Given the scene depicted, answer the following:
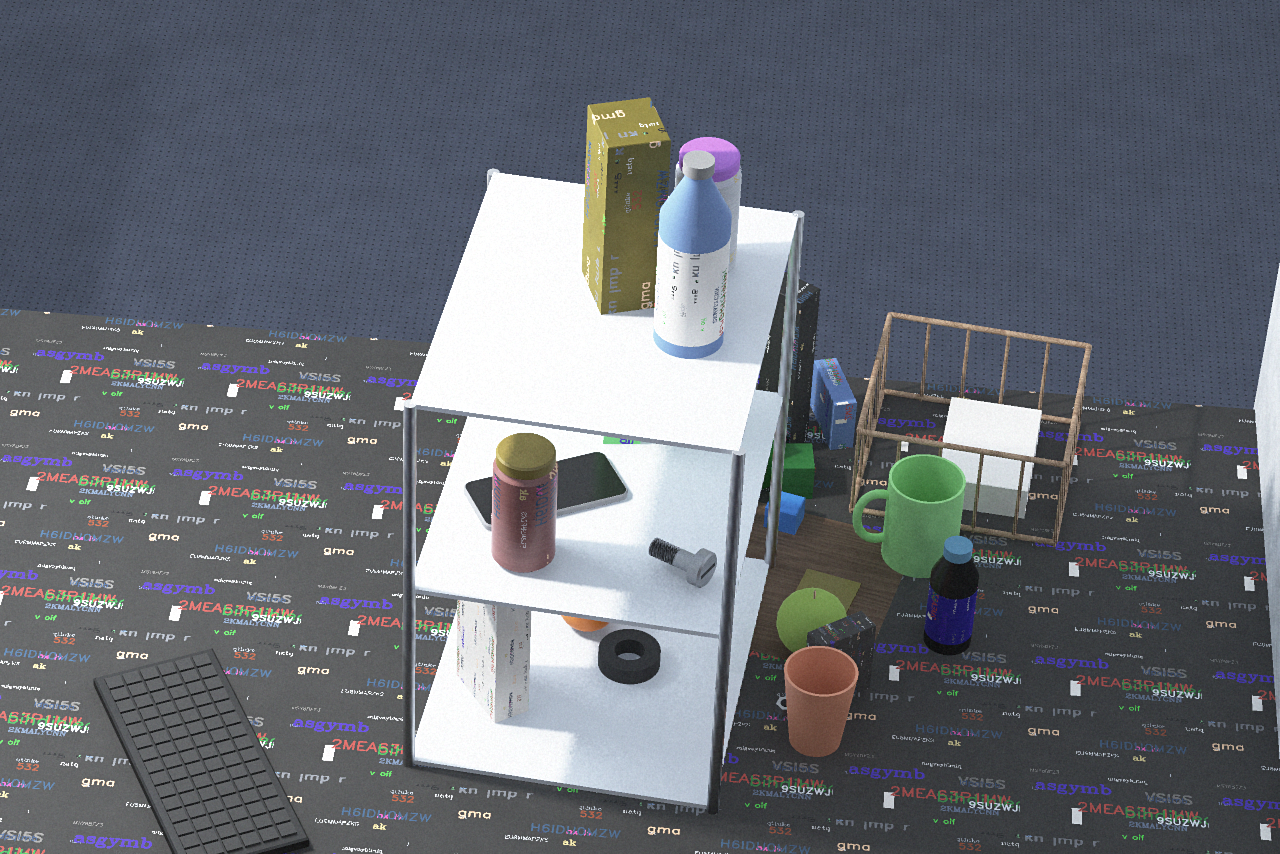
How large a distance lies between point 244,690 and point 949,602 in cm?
74.4

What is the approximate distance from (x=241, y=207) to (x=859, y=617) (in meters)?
2.229

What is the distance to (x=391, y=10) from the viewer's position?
647.8 cm

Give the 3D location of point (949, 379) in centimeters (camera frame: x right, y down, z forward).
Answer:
(45.9, -7.1, 576.8)

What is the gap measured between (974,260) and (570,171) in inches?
25.92

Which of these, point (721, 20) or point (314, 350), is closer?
point (314, 350)

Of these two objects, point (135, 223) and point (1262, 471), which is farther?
point (135, 223)

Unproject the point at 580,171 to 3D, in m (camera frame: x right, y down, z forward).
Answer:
(-0.094, -0.404, 6.142)

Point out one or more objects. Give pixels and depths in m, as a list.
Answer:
- box (833,403): 4.355 m

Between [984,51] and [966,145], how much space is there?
27.9 cm

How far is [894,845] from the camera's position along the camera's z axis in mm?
3911

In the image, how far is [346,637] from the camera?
4118 millimetres

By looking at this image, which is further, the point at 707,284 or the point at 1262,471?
the point at 1262,471

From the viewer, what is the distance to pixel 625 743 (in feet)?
13.127

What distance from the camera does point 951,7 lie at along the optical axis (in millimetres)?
6555

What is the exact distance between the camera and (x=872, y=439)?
4404 mm

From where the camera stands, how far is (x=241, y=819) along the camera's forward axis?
3.880 m

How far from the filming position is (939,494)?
13.949 feet
